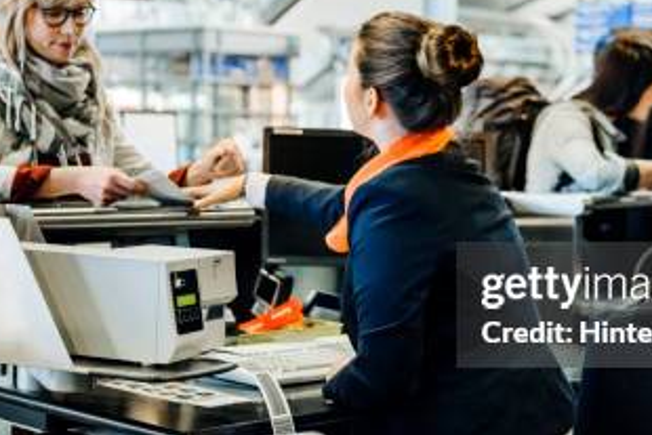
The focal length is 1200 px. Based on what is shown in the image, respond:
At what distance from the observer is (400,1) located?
17.9m

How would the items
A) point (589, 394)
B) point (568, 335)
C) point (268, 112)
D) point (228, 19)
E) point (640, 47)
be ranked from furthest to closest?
point (228, 19), point (268, 112), point (640, 47), point (568, 335), point (589, 394)

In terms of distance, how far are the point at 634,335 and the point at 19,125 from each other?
1.38 meters

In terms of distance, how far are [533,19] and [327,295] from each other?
17173 mm

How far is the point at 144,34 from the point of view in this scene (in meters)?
12.6

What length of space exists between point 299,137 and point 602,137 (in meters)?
1.25

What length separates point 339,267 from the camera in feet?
9.57

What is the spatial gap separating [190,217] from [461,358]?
82 cm

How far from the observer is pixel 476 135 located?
12.0 feet

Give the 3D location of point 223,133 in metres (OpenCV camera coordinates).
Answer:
(-1.06, -0.87, 12.49)

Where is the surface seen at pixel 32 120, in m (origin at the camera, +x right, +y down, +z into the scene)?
(-0.63, -0.21, 2.60)

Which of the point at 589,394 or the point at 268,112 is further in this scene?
the point at 268,112

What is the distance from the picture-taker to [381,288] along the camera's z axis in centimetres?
196

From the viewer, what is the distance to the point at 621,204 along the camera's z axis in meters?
3.58

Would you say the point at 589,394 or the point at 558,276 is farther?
the point at 558,276

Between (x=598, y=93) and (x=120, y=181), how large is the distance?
85.3 inches

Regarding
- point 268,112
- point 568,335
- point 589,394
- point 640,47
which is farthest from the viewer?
point 268,112

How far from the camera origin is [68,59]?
8.72 feet

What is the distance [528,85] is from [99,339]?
2407mm

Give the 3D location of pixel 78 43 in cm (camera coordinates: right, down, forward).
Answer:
(-55, -39, 268)

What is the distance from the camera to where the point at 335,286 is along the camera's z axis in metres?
3.04

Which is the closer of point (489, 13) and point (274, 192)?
point (274, 192)

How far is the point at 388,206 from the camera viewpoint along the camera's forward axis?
1984 mm
